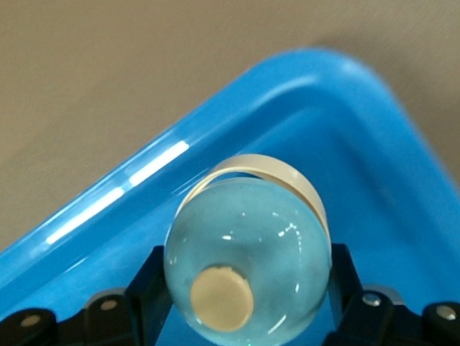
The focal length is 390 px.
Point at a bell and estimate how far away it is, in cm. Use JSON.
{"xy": [253, 264], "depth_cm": 11.8}
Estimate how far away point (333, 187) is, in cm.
17.9
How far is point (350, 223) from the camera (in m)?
0.180
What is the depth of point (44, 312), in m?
0.108
